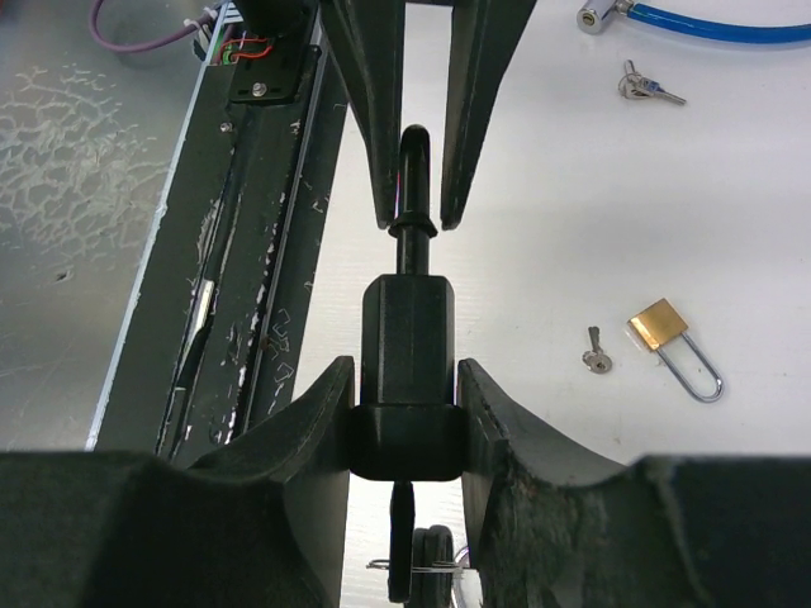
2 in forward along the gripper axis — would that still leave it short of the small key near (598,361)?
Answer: yep
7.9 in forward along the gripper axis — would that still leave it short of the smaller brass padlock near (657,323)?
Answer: nope
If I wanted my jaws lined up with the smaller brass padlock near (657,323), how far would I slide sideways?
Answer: 6.6 in right
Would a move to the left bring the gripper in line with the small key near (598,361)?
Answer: nope
